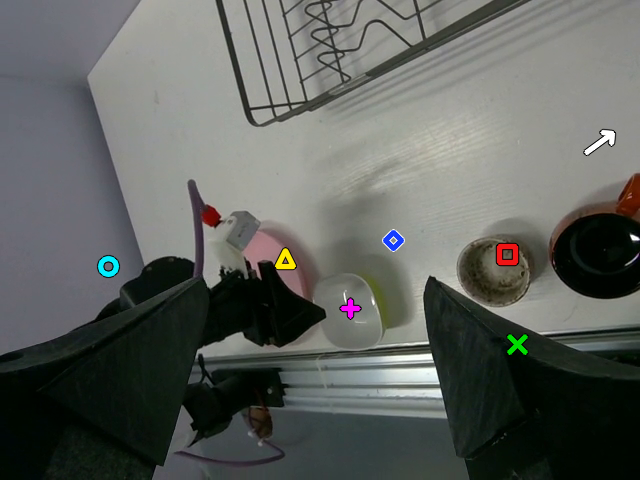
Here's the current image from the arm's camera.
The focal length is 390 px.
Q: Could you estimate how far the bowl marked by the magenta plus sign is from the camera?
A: 56.9 centimeters
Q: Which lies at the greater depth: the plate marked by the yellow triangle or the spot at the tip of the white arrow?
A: the plate marked by the yellow triangle
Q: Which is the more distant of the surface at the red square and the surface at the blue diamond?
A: the surface at the blue diamond
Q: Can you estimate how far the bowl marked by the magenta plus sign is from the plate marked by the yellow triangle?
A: 13.2 centimeters
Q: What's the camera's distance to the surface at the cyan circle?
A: 90.4 centimeters
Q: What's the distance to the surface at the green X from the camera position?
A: 8.4 centimeters
